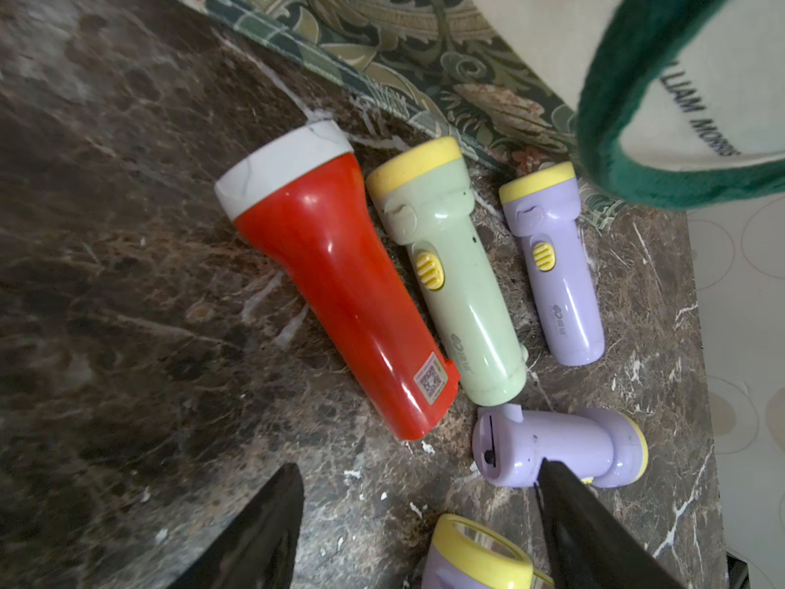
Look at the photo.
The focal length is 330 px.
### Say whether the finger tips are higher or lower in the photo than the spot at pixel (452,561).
In the photo, the finger tips appear higher than the spot at pixel (452,561).

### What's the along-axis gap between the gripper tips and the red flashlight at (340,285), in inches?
1.7 in along the approach axis.

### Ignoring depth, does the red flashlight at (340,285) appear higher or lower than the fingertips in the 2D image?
In the 2D image, the red flashlight at (340,285) appears higher than the fingertips.

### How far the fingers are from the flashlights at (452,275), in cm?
8.0 cm from the fingertips.

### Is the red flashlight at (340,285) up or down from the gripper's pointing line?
It's up in the gripper's frame.

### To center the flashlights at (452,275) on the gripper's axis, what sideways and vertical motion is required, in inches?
Go 0.6 in to the right and 1.1 in up.

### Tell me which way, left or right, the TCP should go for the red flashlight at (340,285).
Left, I think.

